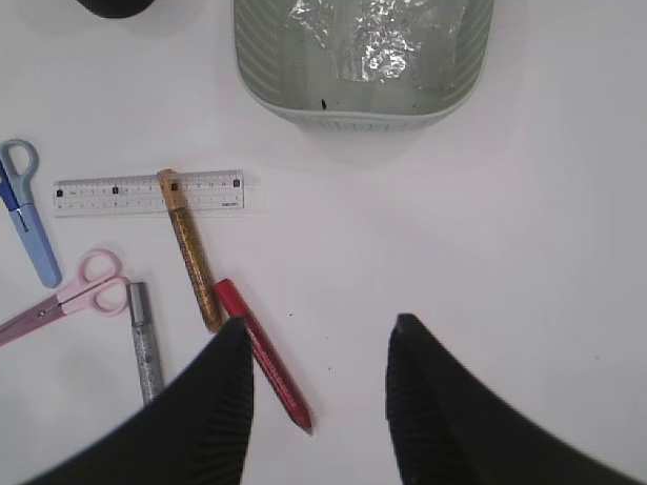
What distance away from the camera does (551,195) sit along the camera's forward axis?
1.240 ft

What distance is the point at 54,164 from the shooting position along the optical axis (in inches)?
16.49

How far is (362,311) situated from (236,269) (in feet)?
0.336

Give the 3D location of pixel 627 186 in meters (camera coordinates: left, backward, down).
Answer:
(-0.218, -0.373, -0.040)

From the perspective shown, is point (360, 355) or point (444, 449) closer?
point (444, 449)

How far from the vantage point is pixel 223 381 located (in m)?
0.088

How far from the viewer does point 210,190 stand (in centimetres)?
40.2

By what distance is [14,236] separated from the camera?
42.1cm

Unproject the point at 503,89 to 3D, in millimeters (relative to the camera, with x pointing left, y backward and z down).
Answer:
(-134, -382, -113)

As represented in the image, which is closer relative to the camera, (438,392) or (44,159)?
(438,392)

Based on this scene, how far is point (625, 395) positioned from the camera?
1.224 feet

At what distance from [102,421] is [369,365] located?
21.4 centimetres

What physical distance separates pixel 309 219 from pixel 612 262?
0.725 feet

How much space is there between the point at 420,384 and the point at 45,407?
41.9 cm

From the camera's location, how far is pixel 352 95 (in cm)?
39.0

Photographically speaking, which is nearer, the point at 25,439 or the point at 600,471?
the point at 600,471

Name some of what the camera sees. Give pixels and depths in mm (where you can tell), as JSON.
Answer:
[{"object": "red glue", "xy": [263, 355], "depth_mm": 390}, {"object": "basket", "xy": [356, 112]}]

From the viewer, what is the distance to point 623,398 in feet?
1.225
